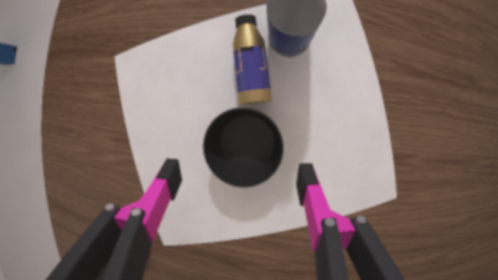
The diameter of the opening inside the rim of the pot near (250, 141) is 9.7 centimetres.
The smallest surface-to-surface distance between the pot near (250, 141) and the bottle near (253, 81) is 0.5 centimetres.
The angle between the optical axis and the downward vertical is 9°.
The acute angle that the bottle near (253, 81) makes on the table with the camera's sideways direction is 83°.
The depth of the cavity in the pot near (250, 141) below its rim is 5.0 centimetres.
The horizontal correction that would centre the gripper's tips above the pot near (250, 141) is 1.8 centimetres.
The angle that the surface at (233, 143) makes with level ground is 0°.
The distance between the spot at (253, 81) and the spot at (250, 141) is 9.2 centimetres.
